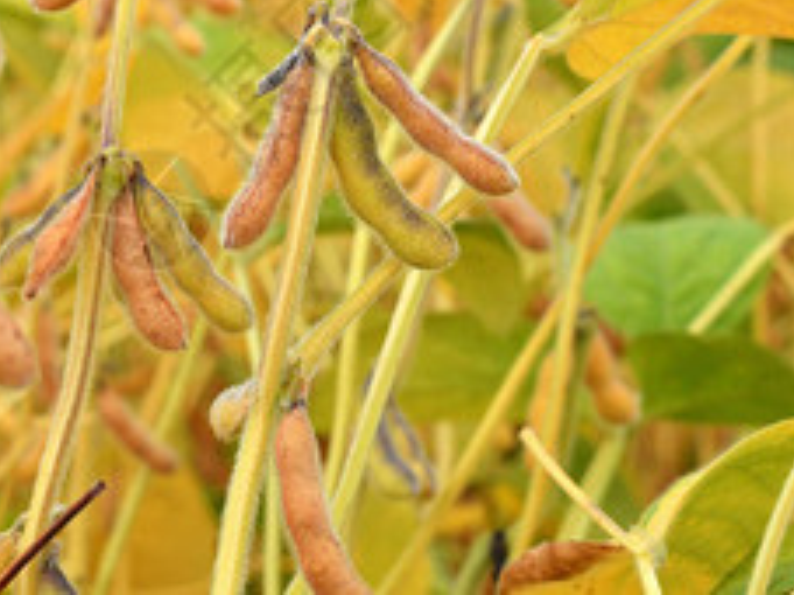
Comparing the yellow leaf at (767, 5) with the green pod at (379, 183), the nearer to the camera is the green pod.
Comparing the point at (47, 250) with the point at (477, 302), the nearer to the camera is the point at (47, 250).
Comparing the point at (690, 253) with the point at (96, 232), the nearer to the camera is the point at (96, 232).
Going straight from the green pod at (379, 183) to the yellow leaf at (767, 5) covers eighteen centimetres.
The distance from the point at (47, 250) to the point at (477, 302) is thirty-three centimetres.
